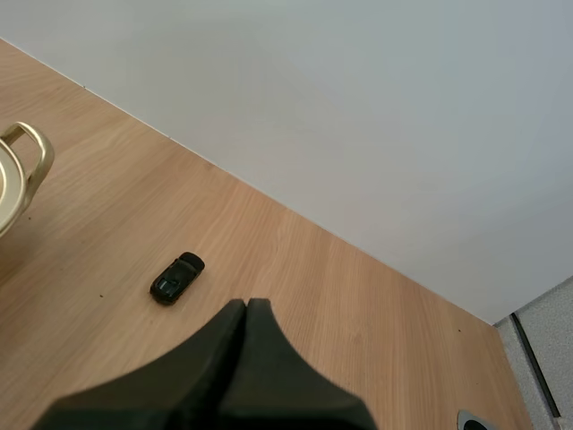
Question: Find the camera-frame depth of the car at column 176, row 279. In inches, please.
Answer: Approximately 13.0 inches

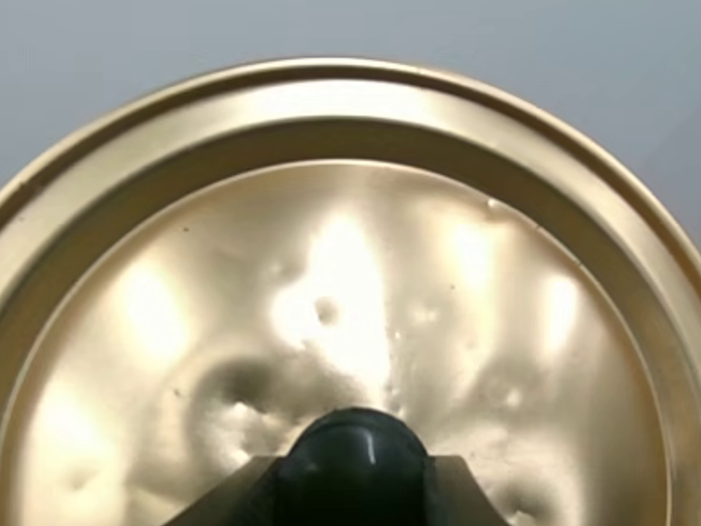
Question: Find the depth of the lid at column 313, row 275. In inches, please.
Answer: Approximately 6.2 inches

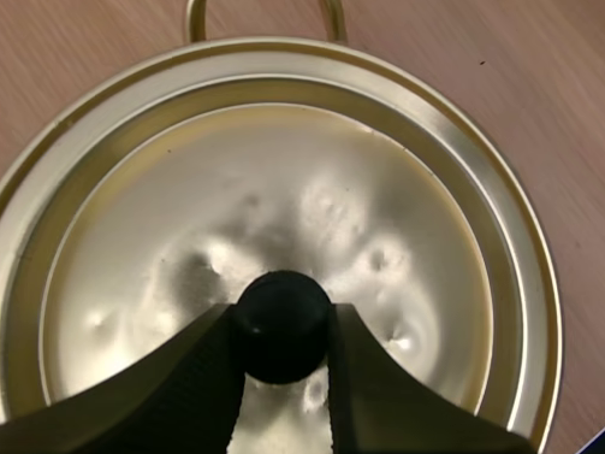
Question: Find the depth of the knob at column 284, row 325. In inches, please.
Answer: Approximately 4.6 inches

